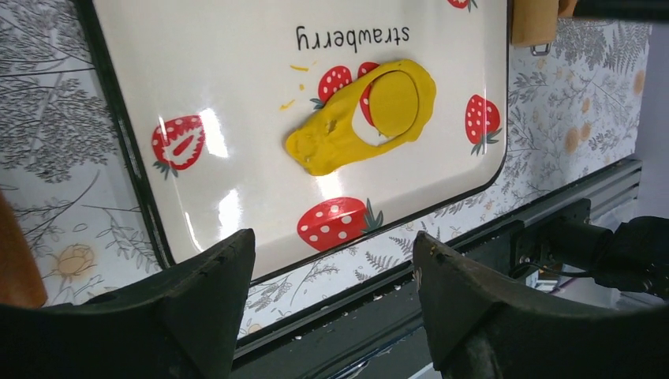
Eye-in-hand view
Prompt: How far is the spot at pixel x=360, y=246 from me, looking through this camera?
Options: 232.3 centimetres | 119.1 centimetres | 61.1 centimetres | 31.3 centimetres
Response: 31.3 centimetres

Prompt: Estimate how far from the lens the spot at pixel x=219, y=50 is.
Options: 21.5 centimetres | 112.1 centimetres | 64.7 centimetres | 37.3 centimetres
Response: 21.5 centimetres

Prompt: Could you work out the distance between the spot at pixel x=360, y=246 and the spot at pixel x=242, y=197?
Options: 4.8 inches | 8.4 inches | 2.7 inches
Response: 4.8 inches

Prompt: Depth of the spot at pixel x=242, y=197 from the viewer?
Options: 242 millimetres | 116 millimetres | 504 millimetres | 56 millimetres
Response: 242 millimetres

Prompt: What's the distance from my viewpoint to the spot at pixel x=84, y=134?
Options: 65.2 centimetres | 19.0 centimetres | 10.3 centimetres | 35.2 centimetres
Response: 19.0 centimetres

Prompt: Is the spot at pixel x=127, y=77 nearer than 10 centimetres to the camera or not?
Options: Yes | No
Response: No

